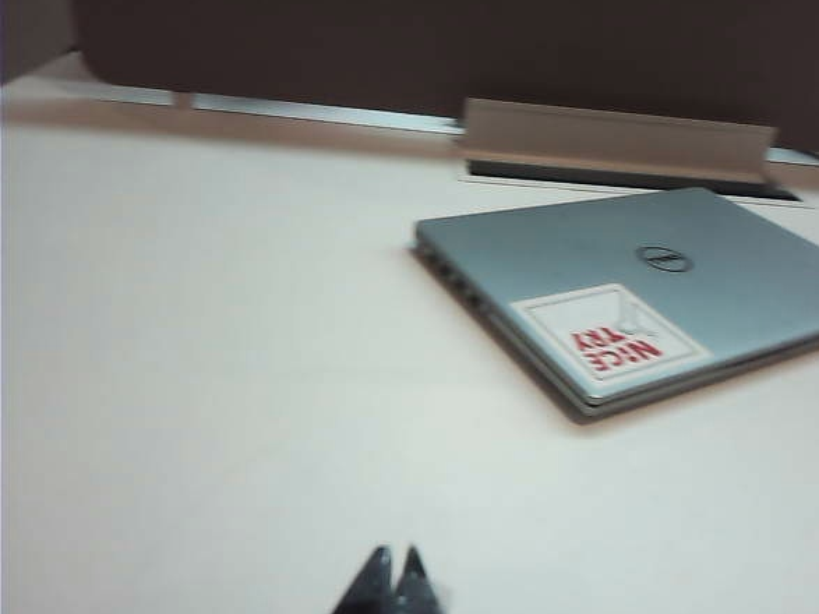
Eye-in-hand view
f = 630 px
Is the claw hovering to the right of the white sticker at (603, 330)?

nope

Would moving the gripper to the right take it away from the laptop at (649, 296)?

nope

